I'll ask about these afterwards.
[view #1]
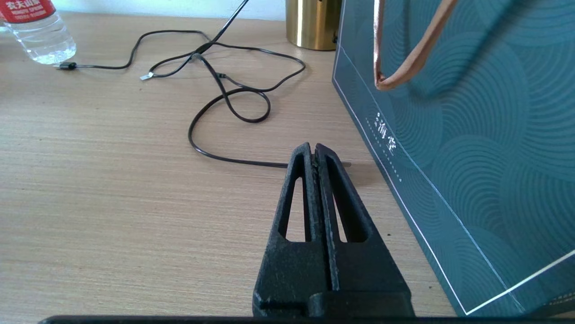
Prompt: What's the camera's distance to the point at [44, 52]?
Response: 16.6 inches

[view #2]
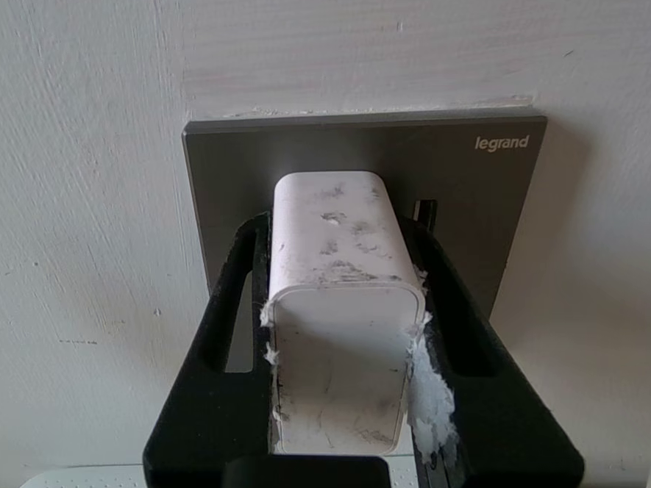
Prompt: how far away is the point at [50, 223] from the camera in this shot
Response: 5.4 inches

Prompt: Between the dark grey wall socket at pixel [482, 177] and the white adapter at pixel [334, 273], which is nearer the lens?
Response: the white adapter

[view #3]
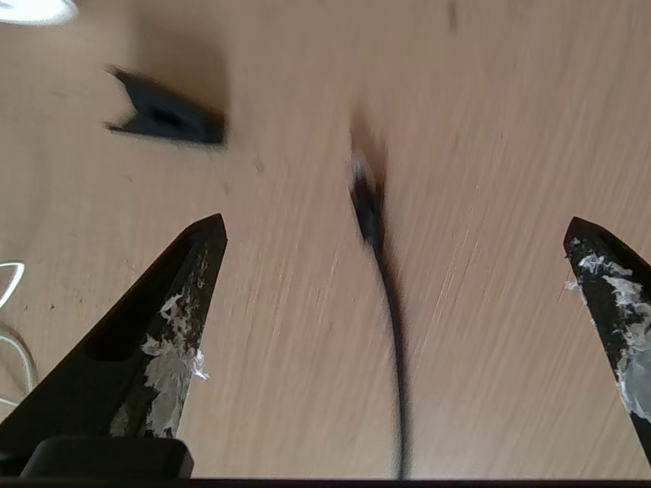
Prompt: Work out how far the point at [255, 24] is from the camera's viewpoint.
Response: 8.8 inches

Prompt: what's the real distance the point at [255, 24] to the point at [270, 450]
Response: 9.4 inches

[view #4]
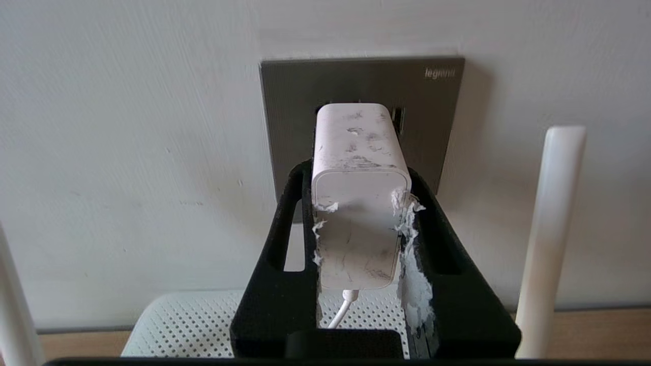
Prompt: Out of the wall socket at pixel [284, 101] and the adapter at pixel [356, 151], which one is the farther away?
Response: the wall socket

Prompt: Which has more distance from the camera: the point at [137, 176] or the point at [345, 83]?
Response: the point at [137, 176]

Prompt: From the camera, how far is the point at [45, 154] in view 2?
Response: 4.9 inches

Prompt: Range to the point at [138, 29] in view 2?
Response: 4.2 inches

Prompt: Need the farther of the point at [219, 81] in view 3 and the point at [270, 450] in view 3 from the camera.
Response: the point at [270, 450] in view 3

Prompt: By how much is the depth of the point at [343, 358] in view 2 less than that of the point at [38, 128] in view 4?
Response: 2.7 inches

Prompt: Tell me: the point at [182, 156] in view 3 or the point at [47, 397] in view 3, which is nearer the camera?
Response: the point at [47, 397] in view 3

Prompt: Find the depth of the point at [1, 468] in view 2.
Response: 8.0 inches

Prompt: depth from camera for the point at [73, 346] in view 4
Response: 9.4 inches

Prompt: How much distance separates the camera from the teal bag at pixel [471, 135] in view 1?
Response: 6.7 inches

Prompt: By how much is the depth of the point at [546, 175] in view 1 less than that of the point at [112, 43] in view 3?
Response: 4.7 inches

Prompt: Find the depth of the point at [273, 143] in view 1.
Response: 12.8 inches

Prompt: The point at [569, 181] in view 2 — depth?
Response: 5.5 inches

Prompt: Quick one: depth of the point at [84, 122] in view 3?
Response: 10.5 inches

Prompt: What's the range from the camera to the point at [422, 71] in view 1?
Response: 8.1 inches

